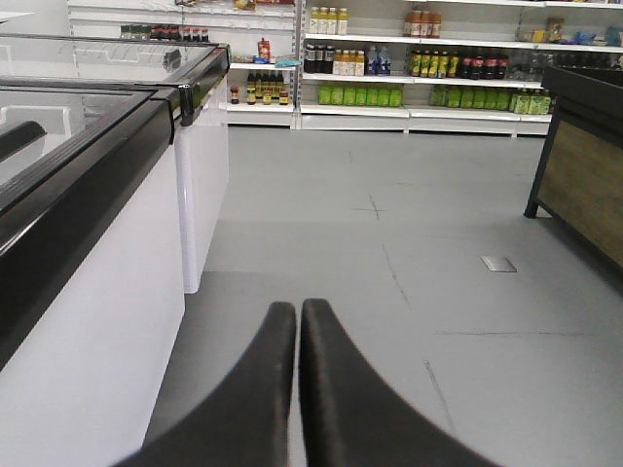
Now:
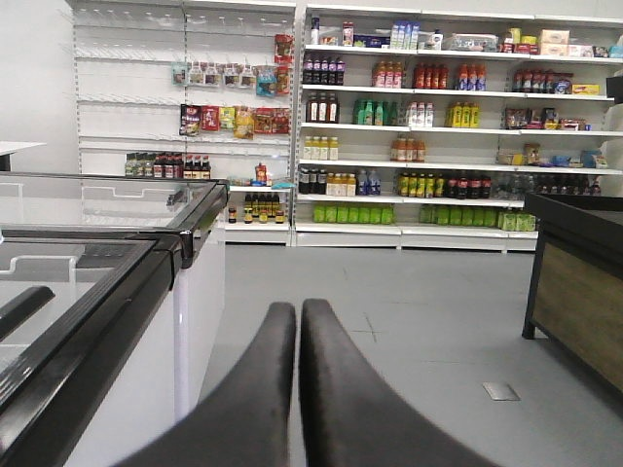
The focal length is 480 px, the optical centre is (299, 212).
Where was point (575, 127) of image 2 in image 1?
[605, 1]
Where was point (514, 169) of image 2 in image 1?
[534, 47]
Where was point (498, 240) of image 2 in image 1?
[509, 124]
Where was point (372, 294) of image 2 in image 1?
[377, 175]
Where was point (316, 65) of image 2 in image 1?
out of view
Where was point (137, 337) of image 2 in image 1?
[138, 180]
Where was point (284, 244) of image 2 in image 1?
[289, 127]
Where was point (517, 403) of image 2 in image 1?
[514, 274]
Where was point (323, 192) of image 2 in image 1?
[330, 71]
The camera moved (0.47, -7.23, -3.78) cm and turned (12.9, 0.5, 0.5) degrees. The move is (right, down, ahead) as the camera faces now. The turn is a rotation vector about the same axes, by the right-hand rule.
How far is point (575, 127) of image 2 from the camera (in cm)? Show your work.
Match in image 1: (605, 1)
Lens distortion: small
Corrected for the turn = (605, 1) rotated by (-12.9, -0.5, -0.5) degrees = (577, 119)
Parallax in y = 119 - 127 = -8 px, too small to triangulate
Depth ≈ 401.4 cm
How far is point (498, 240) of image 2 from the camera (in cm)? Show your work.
Match in image 1: (509, 124)
Lens distortion: small
Corrected for the turn = (509, 124) rotated by (-12.9, -0.5, -0.5) degrees = (500, 231)
Parallax in y = 231 - 240 = -9 px, too small to triangulate
Depth ≈ 409.9 cm
